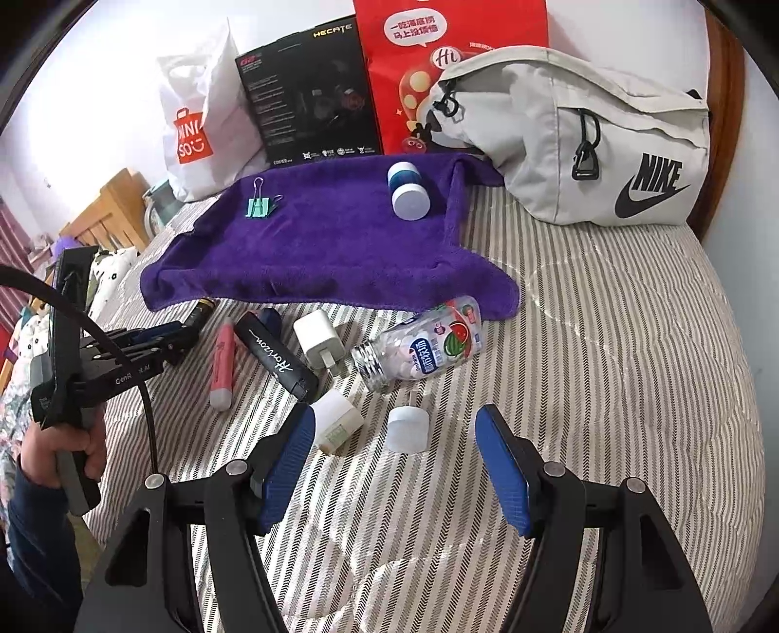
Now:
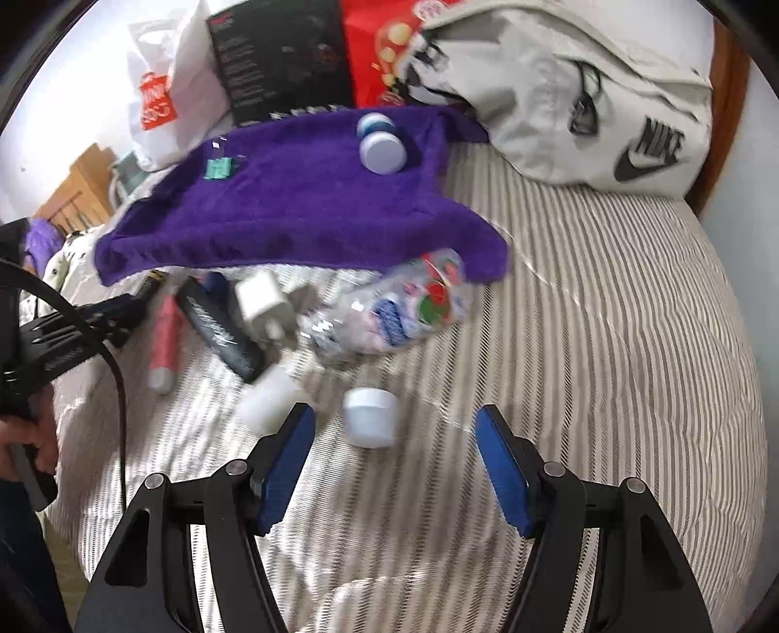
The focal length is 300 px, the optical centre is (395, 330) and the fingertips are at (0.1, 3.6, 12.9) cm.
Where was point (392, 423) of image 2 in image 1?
[424, 434]
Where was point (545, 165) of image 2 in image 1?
[553, 209]
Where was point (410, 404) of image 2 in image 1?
[439, 419]
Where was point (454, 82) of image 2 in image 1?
[470, 133]
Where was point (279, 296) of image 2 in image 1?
[331, 332]
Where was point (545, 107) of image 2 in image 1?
[551, 156]
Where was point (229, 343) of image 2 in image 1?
[286, 369]
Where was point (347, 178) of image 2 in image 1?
[379, 224]
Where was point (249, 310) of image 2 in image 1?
[304, 343]
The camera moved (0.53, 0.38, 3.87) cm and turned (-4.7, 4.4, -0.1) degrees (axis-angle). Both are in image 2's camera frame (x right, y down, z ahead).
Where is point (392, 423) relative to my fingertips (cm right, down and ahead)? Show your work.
Same point in image 1: (424, 434)
Lens distortion: too large to triangulate
Depth ≈ 12.2 cm
Right of the camera = (x − centre x) × depth / focal length = (392 − 395) × 12.2 / 300 = -0.1 cm
Down from the camera = (y − centre y) × depth / focal length = (423 − 330) × 12.2 / 300 = 3.8 cm
Offset = (right, down, depth) − fingertips = (-0.1, 3.8, 12.2) − (0.1, 3.6, 12.9) = (-0.2, 0.2, -0.7) cm
If I closed now, would that point be between the fingertips? yes
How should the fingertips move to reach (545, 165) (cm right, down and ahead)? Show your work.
Same point in image 1: (553, 209)
Lens distortion: too large to triangulate
Depth ≈ 20.7 cm
Right of the camera ≈ 12.9 cm
Down from the camera ≈ -14.3 cm
Offset = (right, down, depth) − fingertips = (12.9, -14.3, 20.7) − (0.1, 3.6, 12.9) = (12.8, -17.9, 7.8) cm
If I closed now, would that point be between the fingertips? no
